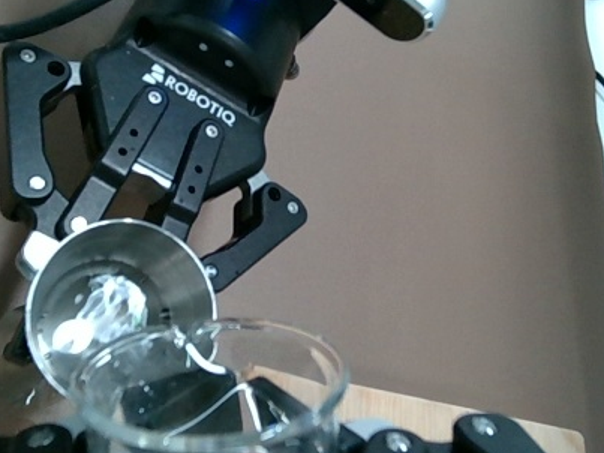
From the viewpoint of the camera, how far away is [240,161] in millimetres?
223

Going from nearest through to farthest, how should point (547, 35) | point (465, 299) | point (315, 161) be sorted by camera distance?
point (315, 161) → point (465, 299) → point (547, 35)

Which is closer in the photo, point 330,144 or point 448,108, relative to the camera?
point 330,144

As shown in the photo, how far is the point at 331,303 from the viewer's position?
1.135 feet

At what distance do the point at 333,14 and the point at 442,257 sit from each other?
0.196 m

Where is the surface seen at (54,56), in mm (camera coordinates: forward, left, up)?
(195, 87, 59)

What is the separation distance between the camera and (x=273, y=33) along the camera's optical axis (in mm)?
222

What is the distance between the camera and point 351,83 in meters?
0.413

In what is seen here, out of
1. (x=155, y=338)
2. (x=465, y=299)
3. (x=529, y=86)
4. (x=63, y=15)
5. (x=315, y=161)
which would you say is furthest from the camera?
(x=529, y=86)

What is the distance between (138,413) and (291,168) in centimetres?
24.8

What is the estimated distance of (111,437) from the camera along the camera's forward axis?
10.3 centimetres

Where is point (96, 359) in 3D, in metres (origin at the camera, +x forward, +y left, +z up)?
(0.134, 0.047, -0.030)

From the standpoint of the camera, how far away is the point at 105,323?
7.22 inches

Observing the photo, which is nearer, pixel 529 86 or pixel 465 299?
pixel 465 299

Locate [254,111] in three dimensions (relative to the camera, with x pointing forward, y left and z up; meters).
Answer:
(0.233, 0.020, 0.047)

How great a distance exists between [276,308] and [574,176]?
0.326 metres

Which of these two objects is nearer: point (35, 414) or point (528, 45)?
point (35, 414)

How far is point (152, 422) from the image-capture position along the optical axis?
127 millimetres

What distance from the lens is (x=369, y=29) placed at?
0.442 metres

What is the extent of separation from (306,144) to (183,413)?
26.5cm

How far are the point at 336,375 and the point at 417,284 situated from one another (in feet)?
0.829

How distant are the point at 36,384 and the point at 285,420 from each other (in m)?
0.175

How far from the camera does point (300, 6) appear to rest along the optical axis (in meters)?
0.233
